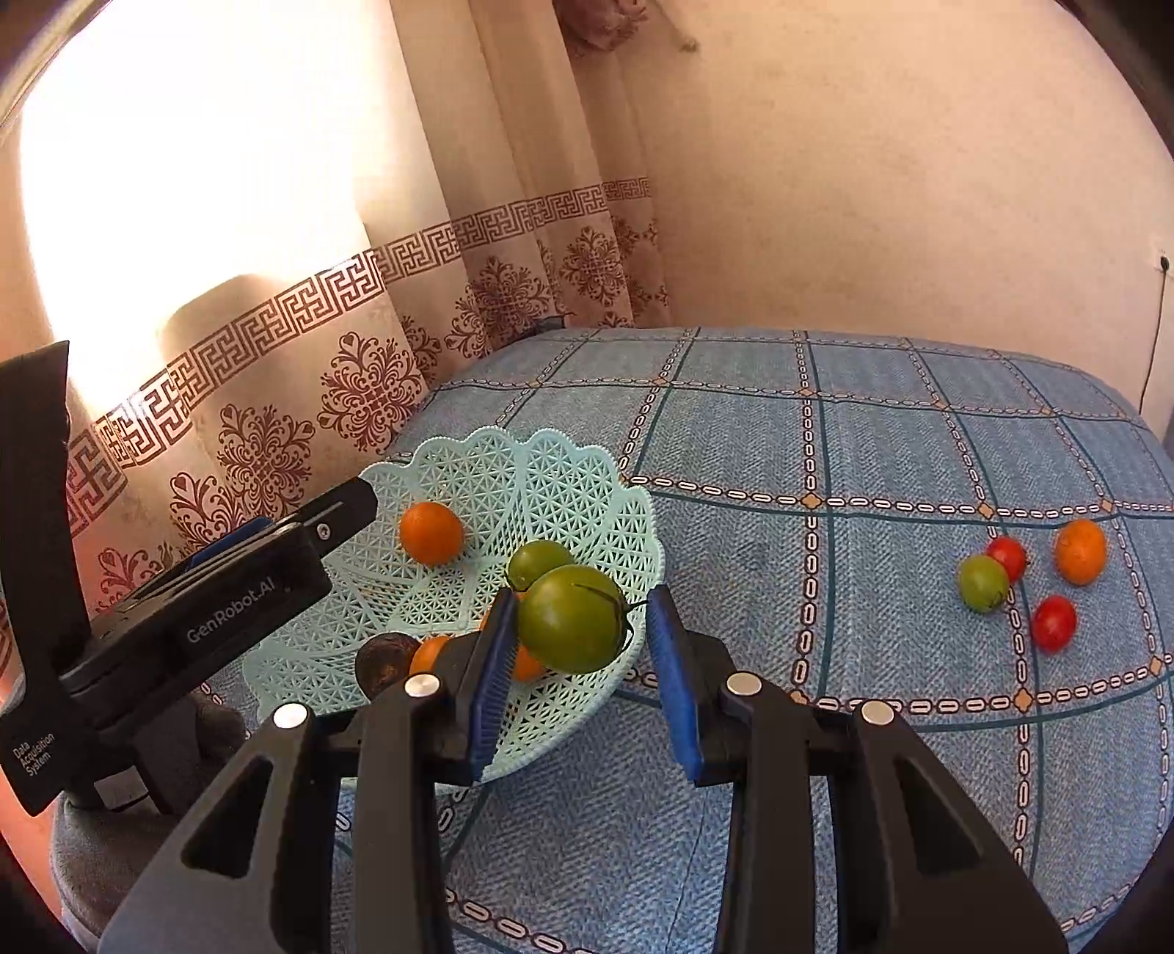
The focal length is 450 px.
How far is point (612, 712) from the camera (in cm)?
17.8
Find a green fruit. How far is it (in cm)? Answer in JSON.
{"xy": [572, 617], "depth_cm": 10.6}
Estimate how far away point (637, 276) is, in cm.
100.8
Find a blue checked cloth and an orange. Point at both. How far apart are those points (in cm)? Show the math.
Blue checked cloth: at (821, 478), depth ≈ 25.9 cm
Orange: at (430, 528), depth ≈ 24.8 cm
Offset in the image plane ≈ 24.0 cm
Depth offset = 25.9 - 24.8 = 1.1 cm
Distance = √(offset in the image plane² + depth offset²) = √(24.0² + 1.1²) = 24.0 cm
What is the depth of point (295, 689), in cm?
17.0
